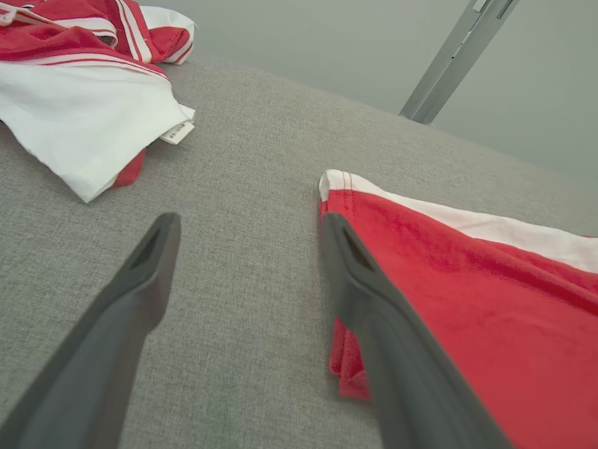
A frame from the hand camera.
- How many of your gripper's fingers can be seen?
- Two fingers
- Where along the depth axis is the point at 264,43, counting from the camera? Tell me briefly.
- Estimated at 671 millimetres.
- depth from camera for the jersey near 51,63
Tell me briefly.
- It's 202 millimetres away.
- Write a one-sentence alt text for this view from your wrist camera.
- Red and white fabric items lie on a grey textured surface in front of an open two-fingered gripper.
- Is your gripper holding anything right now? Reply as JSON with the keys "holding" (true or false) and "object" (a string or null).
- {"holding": false, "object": null}
